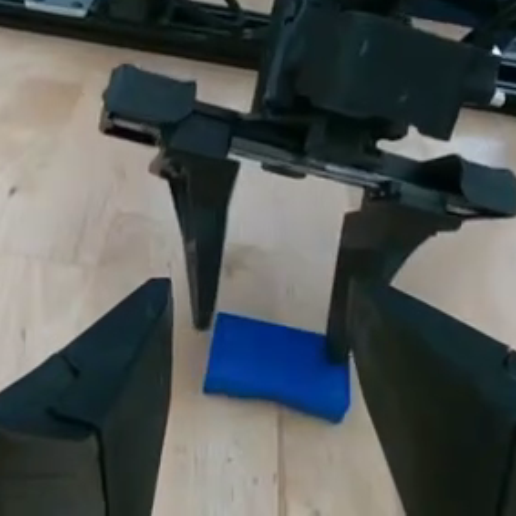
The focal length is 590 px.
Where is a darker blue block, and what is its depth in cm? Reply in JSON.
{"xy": [268, 363], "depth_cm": 25.6}
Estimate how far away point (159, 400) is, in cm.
8.9
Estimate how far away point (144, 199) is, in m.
0.344
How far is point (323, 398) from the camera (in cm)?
25.0
